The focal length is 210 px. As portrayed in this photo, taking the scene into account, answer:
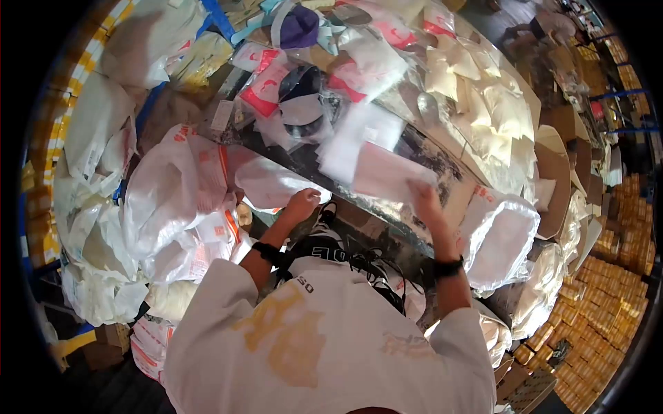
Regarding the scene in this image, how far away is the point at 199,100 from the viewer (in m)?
0.664

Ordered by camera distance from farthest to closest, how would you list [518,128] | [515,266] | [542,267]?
[542,267] > [518,128] > [515,266]

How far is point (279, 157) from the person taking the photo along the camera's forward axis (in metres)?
0.737

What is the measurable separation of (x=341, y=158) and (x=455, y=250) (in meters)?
0.500

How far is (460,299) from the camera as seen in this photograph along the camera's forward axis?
0.391 m

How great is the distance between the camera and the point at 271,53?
632 mm

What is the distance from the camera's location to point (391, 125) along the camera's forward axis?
721 mm

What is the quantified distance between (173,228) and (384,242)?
51.84 inches

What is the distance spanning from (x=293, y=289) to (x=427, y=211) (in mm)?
326

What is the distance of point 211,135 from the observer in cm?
68.1

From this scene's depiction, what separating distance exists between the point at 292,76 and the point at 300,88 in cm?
5.4

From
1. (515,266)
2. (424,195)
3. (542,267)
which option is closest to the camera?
(424,195)

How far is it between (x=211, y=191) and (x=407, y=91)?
90.9 cm

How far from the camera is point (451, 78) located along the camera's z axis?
65.5cm

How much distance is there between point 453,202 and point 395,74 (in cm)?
56.5

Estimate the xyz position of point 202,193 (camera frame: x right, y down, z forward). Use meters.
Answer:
(-0.601, -0.082, 0.739)

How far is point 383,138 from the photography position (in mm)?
737

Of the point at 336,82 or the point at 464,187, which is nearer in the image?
the point at 336,82

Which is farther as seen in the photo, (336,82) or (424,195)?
(336,82)

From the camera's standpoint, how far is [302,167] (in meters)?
0.746

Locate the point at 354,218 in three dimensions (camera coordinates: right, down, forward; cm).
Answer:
(5.8, 3.4, 149.9)

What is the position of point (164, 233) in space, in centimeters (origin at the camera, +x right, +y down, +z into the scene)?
(-60.1, 6.7, 51.1)
